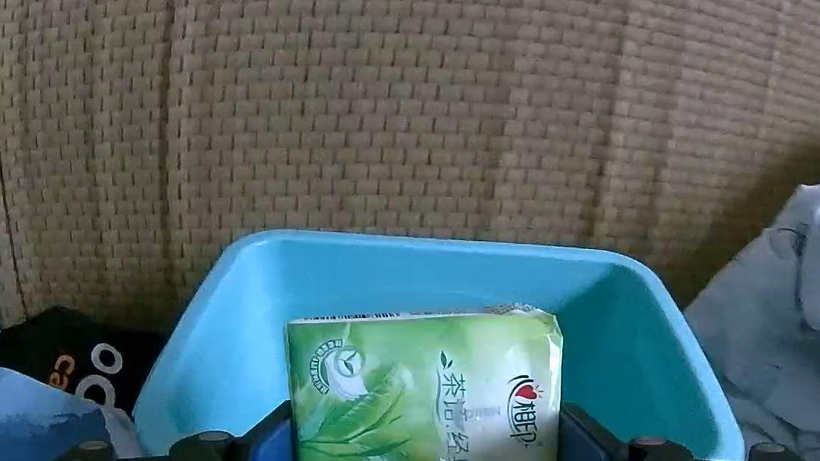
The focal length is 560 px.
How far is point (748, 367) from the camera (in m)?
0.349
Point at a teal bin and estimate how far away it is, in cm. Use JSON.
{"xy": [635, 368], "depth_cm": 30.6}
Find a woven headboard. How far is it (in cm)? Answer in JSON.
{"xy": [204, 60], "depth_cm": 35.6}
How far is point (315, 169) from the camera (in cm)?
40.1
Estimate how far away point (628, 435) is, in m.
0.301
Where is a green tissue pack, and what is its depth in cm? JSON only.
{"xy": [413, 411], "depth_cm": 12.7}
